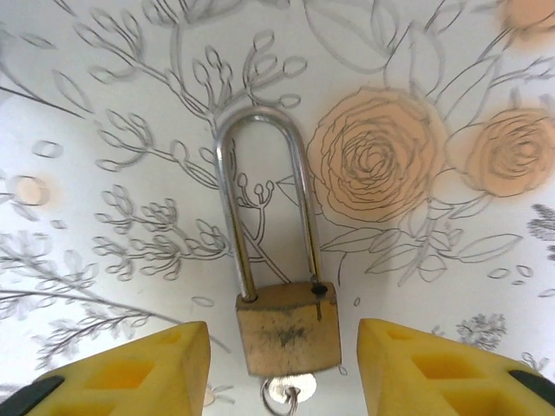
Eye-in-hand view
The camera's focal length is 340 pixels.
Depth to the shackle, please.
Options: 2 in | 4 in | 5 in
4 in

Is the brass padlock's width bigger than 2 in?
Options: Yes | No
No

What is the maximum extent of the brass padlock?
Options: 5 in | 7 in | 3 in
3 in

